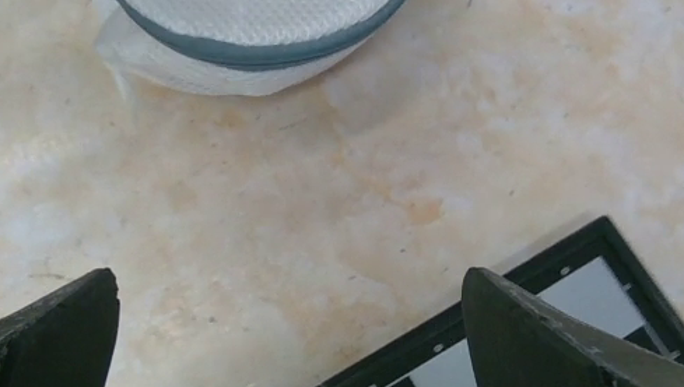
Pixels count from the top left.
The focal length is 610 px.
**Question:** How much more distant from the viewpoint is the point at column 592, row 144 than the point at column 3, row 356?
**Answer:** 9.5in.

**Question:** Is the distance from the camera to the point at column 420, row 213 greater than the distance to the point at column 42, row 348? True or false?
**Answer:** True.

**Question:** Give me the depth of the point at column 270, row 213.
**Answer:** 12.2in.

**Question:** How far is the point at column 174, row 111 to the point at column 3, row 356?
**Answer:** 9.7in.

